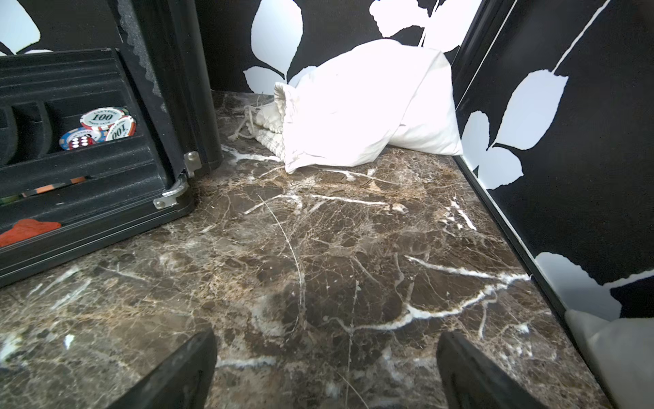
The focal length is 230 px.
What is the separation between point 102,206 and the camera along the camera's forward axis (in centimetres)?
18.6

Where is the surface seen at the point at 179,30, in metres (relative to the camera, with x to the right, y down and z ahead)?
(-0.077, -0.089, 0.122)

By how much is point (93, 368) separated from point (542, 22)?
1.753 feet

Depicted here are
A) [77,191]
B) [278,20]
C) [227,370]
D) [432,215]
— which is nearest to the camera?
[227,370]

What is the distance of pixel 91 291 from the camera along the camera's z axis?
161mm

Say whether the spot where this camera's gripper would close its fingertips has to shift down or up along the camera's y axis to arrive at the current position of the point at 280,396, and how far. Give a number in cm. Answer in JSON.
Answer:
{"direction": "down", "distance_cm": 5.6}

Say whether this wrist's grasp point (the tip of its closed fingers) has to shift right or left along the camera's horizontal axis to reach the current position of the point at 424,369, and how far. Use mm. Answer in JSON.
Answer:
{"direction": "right", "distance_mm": 69}

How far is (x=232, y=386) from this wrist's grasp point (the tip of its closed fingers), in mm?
88

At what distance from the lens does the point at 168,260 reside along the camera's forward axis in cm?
18.2

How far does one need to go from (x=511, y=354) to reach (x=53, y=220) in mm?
358

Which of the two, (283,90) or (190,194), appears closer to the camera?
(190,194)

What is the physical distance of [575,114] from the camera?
9.88 inches

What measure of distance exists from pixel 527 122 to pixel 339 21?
0.952ft

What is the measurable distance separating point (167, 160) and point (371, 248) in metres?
0.195

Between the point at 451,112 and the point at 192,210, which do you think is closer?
the point at 192,210

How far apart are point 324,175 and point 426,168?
138mm

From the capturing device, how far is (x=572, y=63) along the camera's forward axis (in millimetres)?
255

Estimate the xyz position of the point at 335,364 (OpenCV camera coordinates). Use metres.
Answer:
(0.008, 0.096, 0.154)

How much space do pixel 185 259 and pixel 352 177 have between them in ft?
0.599

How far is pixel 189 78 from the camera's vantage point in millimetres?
139

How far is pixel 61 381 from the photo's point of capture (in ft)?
0.433

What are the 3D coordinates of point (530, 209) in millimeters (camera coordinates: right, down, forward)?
(269, -2, 297)

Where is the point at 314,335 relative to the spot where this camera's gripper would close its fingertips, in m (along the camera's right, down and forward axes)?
(-0.007, 0.032, 0.067)

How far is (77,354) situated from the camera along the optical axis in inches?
5.51

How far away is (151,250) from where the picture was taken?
0.607 ft

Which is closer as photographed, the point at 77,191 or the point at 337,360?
the point at 337,360

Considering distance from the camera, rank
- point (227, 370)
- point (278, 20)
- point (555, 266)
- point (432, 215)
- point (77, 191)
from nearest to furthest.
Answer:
point (227, 370), point (77, 191), point (432, 215), point (555, 266), point (278, 20)
